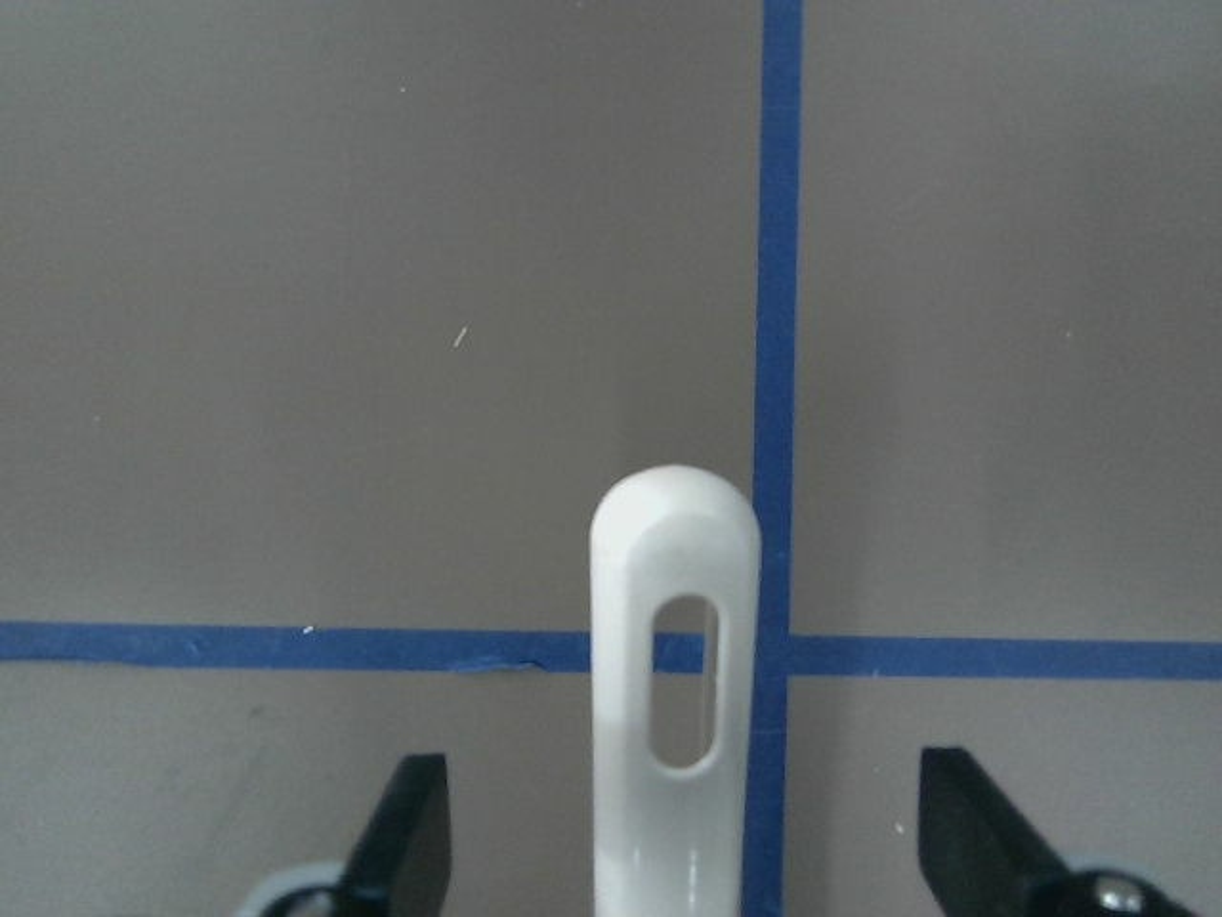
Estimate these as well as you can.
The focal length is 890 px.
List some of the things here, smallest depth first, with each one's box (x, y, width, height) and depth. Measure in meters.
blue tape: [0, 623, 590, 49]; 0.203 m
blue tape: [653, 632, 52, 42]; 0.212 m
blue tape: [789, 636, 433, 46]; 0.215 m
blue tape: [743, 0, 61, 917]; 0.216 m

